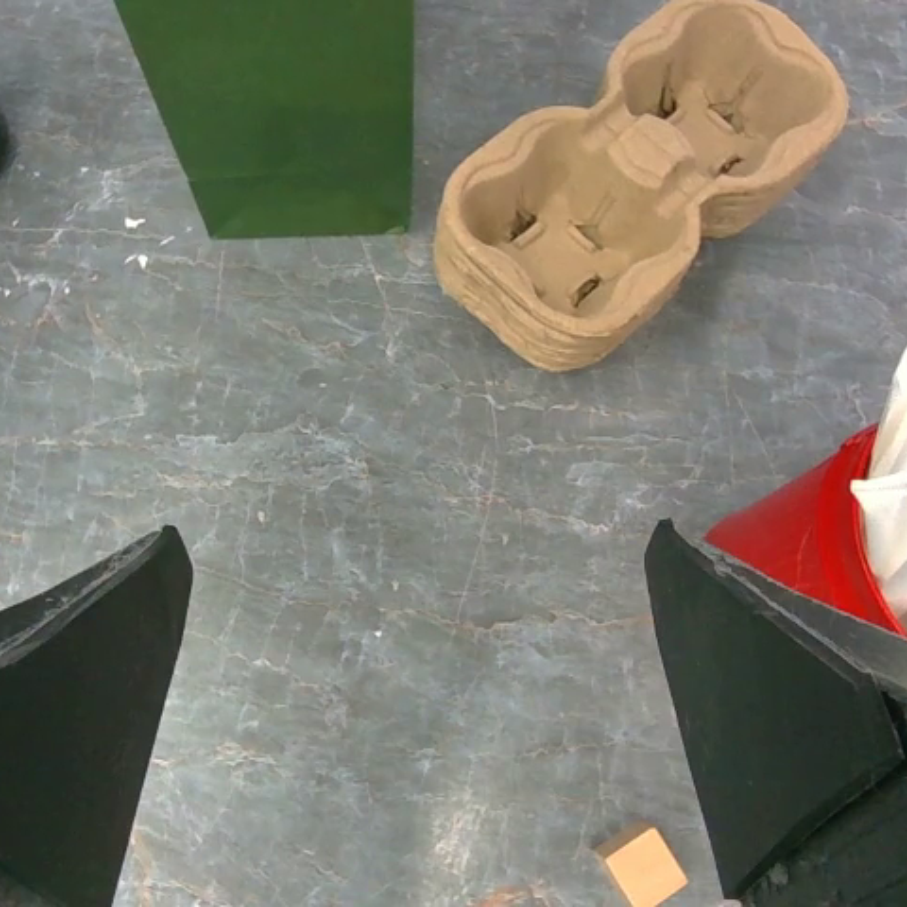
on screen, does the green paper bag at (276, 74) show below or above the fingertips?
above
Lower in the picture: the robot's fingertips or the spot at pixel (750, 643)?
the spot at pixel (750, 643)
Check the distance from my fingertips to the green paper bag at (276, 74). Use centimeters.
25.8 centimeters
